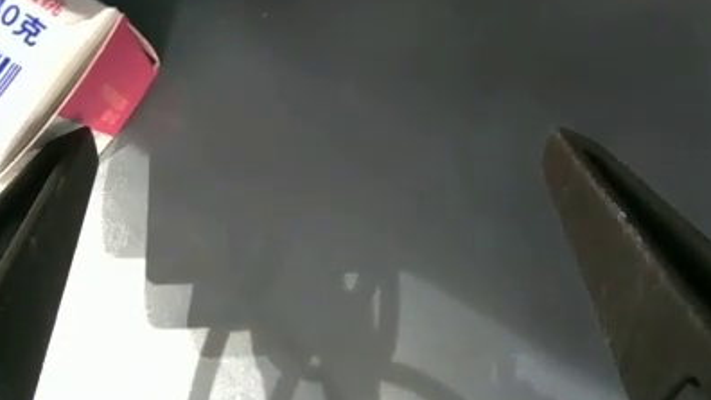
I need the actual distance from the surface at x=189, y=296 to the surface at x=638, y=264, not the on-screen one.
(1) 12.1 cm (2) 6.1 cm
1
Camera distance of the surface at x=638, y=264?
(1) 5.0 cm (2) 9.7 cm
2
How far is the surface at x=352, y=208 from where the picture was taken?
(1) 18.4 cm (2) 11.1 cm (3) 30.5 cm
1
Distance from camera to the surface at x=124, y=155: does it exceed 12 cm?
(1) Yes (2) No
1
